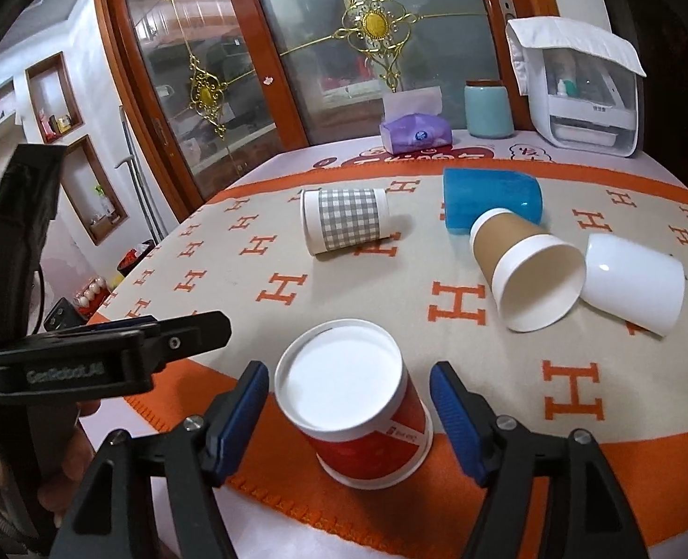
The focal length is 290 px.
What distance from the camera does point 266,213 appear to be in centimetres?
46.6

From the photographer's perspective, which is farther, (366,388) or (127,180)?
(127,180)

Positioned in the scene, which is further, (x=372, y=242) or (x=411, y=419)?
(x=372, y=242)

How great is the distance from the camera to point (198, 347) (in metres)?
0.114

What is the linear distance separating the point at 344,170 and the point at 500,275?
431 millimetres

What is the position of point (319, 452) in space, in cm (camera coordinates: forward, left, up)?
(11.1, 1.1, -7.7)

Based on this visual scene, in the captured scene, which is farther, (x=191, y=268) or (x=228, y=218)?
(x=228, y=218)

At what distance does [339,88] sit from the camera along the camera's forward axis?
2.275 feet

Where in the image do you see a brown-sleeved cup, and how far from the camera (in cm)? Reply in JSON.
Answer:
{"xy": [525, 272], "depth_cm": 15.9}

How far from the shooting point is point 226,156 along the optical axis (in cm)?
105.5

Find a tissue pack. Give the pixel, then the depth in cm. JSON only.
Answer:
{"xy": [416, 131], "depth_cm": 50.8}

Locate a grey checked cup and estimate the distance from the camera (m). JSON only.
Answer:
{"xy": [345, 220], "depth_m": 0.273}

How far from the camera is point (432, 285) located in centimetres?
23.5

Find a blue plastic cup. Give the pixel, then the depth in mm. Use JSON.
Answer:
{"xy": [493, 199], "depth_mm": 240}

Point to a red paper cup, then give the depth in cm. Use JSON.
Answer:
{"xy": [366, 417], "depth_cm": 8.9}

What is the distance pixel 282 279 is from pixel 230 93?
3.030 feet

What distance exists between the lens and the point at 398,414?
9.8 centimetres

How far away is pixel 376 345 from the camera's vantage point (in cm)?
11.1

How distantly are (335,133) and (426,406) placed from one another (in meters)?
0.835

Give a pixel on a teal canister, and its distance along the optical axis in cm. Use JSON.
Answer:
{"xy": [488, 108], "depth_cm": 47.3}

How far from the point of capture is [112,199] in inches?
47.56

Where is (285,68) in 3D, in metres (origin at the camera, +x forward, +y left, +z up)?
(0.683, 0.181, 0.643)

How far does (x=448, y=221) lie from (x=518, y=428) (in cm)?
23.7
